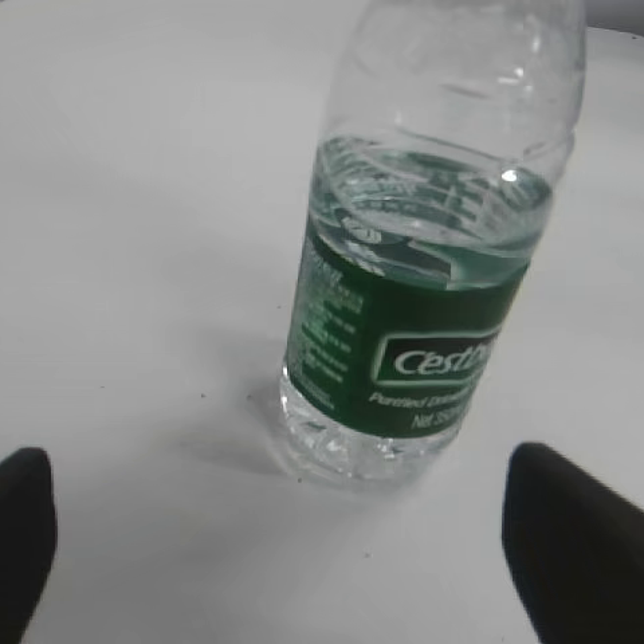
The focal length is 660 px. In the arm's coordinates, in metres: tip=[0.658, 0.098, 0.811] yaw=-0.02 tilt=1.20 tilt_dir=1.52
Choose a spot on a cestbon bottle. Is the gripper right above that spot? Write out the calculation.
Cestbon bottle: pixel (415, 309)
Going straight down, the gripper lands at: (251, 639)
Error right in the image ≈ 0.033 m
Error up in the image ≈ 0.053 m
Image right, in the arm's axes = (cos(yaw), sin(yaw)) = (cos(-0.02), sin(-0.02)) = (1.000, -0.020)
Image up, in the arm's axes = (-sin(yaw), cos(yaw)) = (0.020, 1.000)
Move = error right × image right + error up × image up = 0.033 × (1.000, -0.020) + 0.053 × (0.020, 1.000) = (0.034, 0.052) m
New position = tip + move = (0.658, 0.098) + (0.034, 0.052) = (0.692, 0.150) m
Distance to move = √(0.034² + 0.052²) = 0.062 m
Lined up (within 0.02 m)? 0.062 ≥ 0.02, so no
